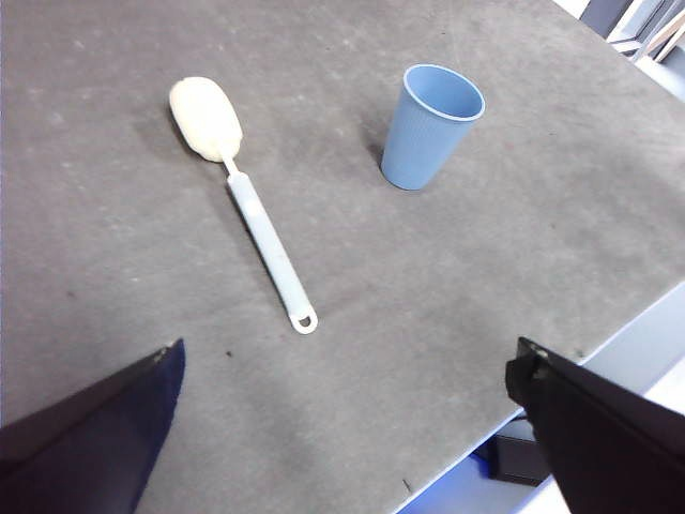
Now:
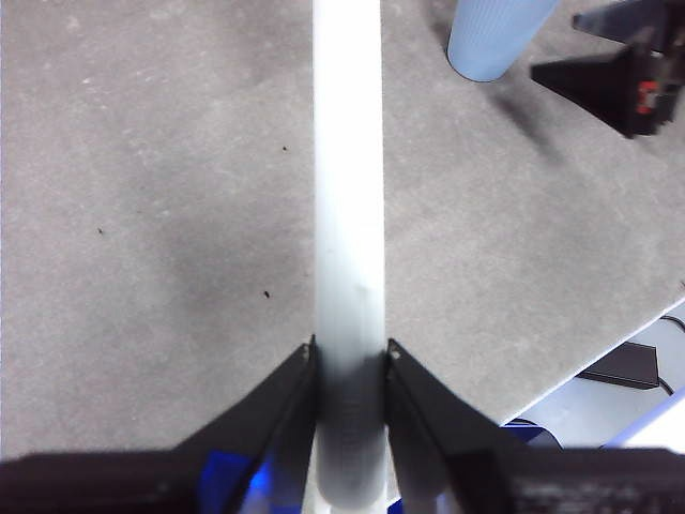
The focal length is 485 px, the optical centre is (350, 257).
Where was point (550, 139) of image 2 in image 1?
[465, 236]
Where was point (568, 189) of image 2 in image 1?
[482, 274]
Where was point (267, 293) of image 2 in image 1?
[229, 353]
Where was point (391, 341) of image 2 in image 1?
on the gripper
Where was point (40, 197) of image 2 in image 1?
[13, 261]
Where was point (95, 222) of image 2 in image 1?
[66, 286]
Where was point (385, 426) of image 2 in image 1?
moved
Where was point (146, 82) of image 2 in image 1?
[123, 170]
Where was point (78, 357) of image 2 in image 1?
hidden
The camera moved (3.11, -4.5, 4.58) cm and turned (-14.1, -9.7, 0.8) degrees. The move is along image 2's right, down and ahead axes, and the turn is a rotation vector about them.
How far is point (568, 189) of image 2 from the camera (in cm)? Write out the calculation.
In image 1: (482, 274)
Lens distortion: small
With the camera's turn undone = (482, 274) rotated by (14.1, 9.7, -0.8) degrees = (580, 147)
Disparity in y = 147 - 189 = -42 px
Pixels from centre = 147 - 257 = -110 px
Depth = (focal length * move down - pixels from centre * move ahead) / disparity = (485 * (-4.5) - (-110) * 4.58) / (-42) = (-2182.5 - (-503.8)) / (-42) = -1678.7 / (-42) = 40.0 cm
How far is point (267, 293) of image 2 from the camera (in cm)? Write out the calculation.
In image 1: (229, 353)
Lens distortion: small
With the camera's turn undone = (229, 353) rotated by (14.1, 9.7, -0.8) degrees = (316, 232)
Disparity in y = 232 - 293 = -61 px
Pixels from centre = 232 - 257 = -25 px
Depth = (focal length * move down - pixels from centre * move ahead) / disparity = (485 * (-4.5) - (-25) * 4.58) / (-61) = (-2182.5 - (-114.5)) / (-61) = -2068 / (-61) = 33.9 cm
